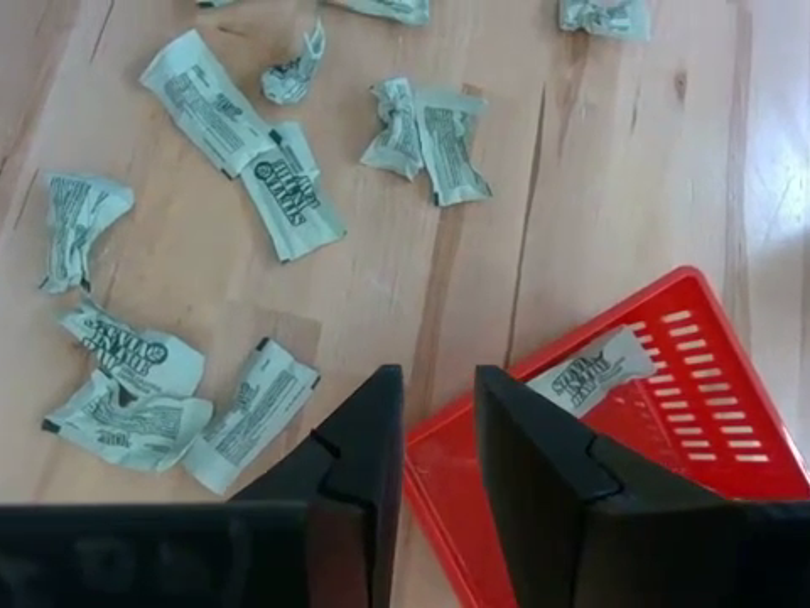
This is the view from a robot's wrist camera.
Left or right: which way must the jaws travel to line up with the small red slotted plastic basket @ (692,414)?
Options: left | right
right
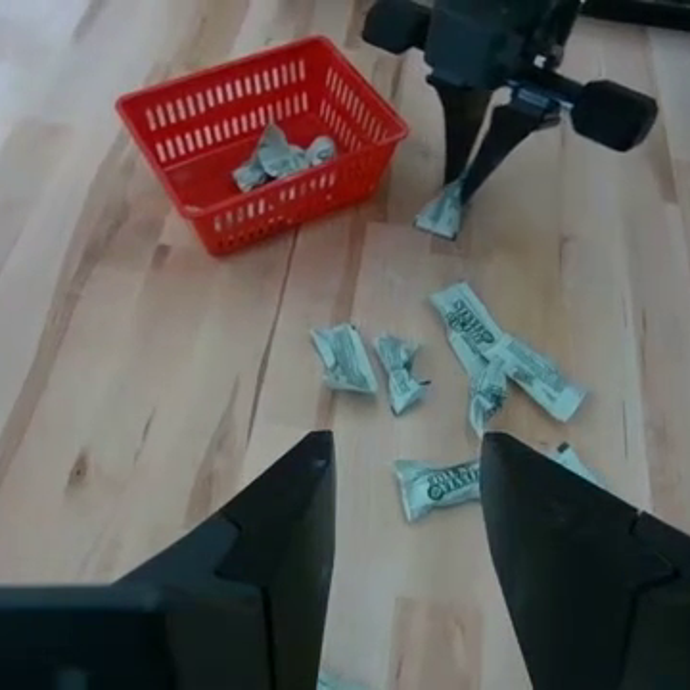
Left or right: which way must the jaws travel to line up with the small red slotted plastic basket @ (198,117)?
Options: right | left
left
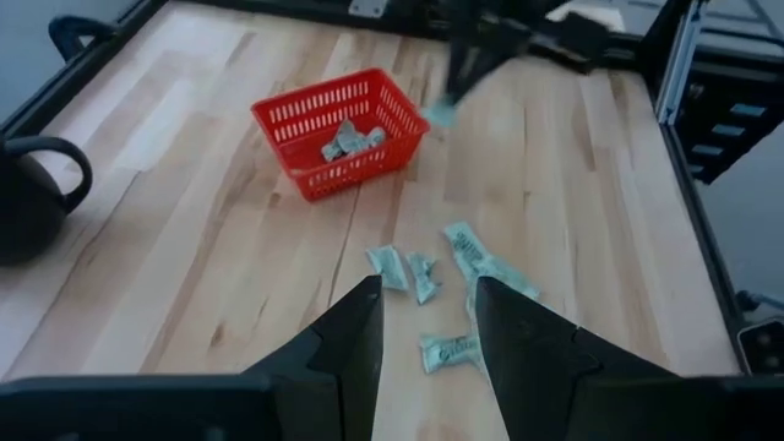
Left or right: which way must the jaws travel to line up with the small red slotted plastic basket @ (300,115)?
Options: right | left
left
